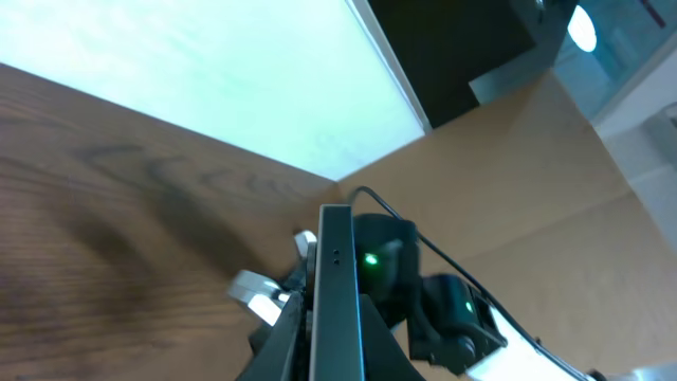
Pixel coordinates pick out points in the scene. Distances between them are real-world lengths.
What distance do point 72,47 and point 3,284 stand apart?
0.272 metres

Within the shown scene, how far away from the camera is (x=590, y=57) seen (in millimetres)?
2932

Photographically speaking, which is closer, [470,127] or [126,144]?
[126,144]

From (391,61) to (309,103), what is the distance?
0.188 m

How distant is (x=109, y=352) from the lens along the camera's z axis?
0.350 metres

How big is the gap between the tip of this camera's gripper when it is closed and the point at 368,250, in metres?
0.194

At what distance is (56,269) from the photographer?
1.122 ft

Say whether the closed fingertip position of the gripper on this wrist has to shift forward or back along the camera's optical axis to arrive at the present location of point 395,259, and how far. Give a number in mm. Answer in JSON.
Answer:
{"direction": "forward", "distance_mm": 197}

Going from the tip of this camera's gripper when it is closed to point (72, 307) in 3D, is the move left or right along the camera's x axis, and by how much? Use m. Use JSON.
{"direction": "left", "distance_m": 0.267}

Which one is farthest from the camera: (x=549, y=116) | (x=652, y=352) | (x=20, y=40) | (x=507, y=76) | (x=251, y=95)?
(x=507, y=76)

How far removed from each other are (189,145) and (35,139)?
0.250m

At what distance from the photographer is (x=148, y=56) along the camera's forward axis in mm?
455

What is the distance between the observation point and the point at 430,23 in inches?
28.49

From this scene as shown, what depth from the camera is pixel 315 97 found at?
0.709 meters

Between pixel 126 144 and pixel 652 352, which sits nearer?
pixel 126 144

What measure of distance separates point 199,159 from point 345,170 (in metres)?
0.638

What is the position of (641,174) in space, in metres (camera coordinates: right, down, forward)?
(2.526, -0.142, 2.859)

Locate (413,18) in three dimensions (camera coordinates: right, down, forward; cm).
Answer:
(14.4, -34.6, 68.6)

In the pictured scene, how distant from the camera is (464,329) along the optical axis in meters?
0.291

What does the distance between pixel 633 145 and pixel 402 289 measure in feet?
11.816

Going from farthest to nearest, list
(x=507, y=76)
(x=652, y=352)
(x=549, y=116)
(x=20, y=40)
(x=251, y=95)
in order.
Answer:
(x=507, y=76)
(x=549, y=116)
(x=652, y=352)
(x=251, y=95)
(x=20, y=40)

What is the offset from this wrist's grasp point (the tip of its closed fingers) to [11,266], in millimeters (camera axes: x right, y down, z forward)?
(-301, 35, 216)

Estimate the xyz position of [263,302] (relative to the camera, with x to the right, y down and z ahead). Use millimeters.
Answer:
(-52, 75, 231)

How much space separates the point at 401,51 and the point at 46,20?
61.5 cm

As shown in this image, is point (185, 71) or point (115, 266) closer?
point (115, 266)

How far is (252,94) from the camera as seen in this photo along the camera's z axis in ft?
2.023

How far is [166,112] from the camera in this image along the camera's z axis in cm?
56.8
